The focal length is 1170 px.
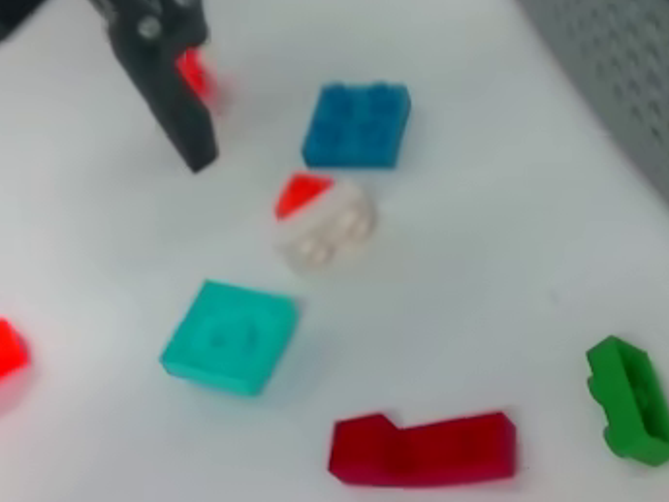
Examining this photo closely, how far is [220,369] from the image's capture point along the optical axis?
35.0 centimetres

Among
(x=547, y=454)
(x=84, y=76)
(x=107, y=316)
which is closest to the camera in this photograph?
(x=547, y=454)

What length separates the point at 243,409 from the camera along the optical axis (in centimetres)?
35.0

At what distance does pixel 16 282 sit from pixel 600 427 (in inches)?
8.09

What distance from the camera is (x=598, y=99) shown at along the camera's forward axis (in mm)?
355

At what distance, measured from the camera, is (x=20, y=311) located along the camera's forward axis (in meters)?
0.40

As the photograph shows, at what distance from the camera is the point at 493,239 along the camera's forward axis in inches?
14.41

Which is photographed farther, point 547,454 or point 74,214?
point 74,214

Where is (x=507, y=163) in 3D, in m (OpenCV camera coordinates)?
(0.056, -0.028, 0.384)

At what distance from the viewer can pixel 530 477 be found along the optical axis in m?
0.31

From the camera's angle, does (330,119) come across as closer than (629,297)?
No

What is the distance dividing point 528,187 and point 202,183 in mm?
115

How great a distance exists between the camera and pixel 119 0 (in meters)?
0.31

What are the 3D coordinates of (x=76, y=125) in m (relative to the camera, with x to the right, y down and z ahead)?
(-0.100, -0.049, 0.451)

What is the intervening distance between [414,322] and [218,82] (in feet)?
0.47

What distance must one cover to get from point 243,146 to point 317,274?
7.0cm

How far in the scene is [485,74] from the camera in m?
0.41

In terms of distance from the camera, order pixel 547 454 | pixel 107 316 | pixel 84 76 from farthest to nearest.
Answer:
pixel 84 76, pixel 107 316, pixel 547 454

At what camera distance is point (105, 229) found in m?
0.41

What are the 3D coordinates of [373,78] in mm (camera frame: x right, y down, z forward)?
(14, -63, 425)

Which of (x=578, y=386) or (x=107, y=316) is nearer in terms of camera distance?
(x=578, y=386)

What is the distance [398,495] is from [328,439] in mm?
28
